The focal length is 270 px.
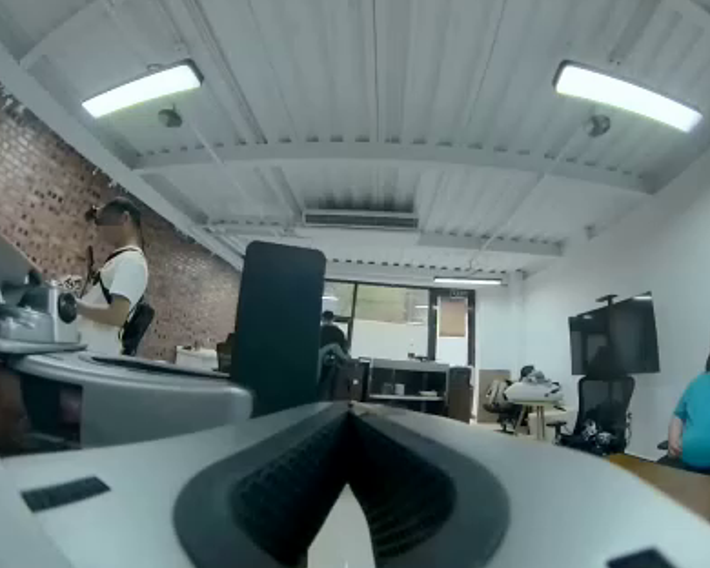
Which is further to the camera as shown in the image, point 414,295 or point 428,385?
point 414,295

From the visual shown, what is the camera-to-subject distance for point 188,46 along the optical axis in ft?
4.564

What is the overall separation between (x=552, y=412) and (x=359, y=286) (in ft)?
10.265

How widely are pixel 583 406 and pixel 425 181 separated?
104.37 inches

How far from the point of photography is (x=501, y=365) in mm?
4039

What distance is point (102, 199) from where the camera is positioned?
2352 millimetres

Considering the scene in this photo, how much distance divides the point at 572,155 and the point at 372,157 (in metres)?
1.978

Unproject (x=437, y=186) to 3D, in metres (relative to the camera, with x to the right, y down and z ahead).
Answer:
(0.925, -1.079, 2.878)

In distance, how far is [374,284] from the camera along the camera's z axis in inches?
172.43

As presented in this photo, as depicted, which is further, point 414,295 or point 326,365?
point 414,295

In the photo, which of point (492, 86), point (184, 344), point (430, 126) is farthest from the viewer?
point (184, 344)

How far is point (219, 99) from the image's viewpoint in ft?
6.239

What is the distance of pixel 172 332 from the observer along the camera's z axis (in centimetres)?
358.9

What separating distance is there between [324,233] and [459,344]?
2.699m

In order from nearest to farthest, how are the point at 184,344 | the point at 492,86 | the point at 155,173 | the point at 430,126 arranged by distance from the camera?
the point at 492,86 < the point at 430,126 < the point at 155,173 < the point at 184,344

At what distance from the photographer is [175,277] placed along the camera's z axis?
365.1 centimetres

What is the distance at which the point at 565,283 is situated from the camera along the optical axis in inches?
136.37

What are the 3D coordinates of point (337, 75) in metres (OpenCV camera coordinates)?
(-0.122, -1.530, 1.709)

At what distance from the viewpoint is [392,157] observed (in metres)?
2.298

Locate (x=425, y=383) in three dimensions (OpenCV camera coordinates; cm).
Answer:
(65.9, 93.6, 247.7)

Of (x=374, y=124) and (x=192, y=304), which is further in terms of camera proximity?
(x=192, y=304)

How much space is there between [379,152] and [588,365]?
3.286 metres

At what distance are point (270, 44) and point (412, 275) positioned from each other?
358.5 centimetres
